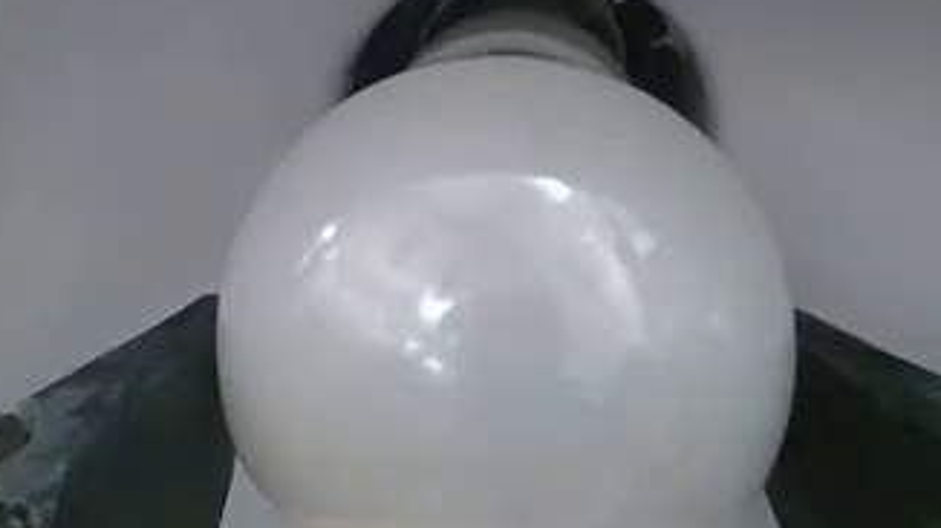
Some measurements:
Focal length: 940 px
Query: In a coordinate system for this image where y increases upward, would the socket get a higher y value than the pale white lightbulb?
Result: yes
Query: If this photo were flipped upside down, would the socket appear below the pale white lightbulb?
Result: yes
Query: If the socket gets picked up only if it is not closer to the camera than the pale white lightbulb, does the socket get picked up?
Result: yes
